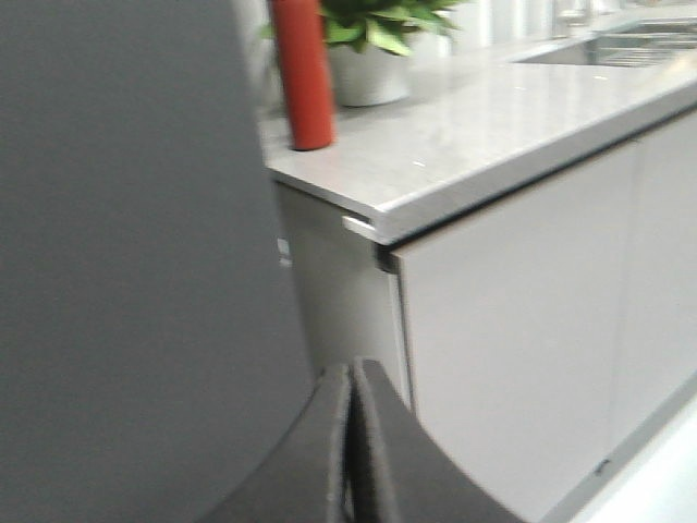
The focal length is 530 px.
The spot at (420, 189) closer than the spot at (655, 382)? Yes or no?

yes

Figure out whether the spot at (338, 442) or the spot at (477, 460) is nearer the camera.

spot at (338, 442)

How far away from the viewer does the spot at (322, 401) sit? Report lengths in cm. Leave out the unit.

9

